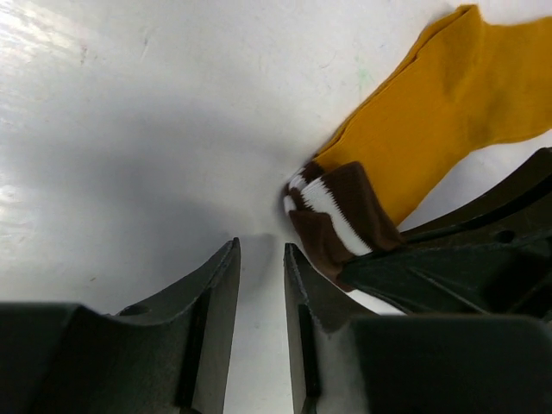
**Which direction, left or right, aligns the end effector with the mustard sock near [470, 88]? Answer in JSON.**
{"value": "right"}

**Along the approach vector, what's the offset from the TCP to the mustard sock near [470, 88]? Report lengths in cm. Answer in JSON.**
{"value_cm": 12}

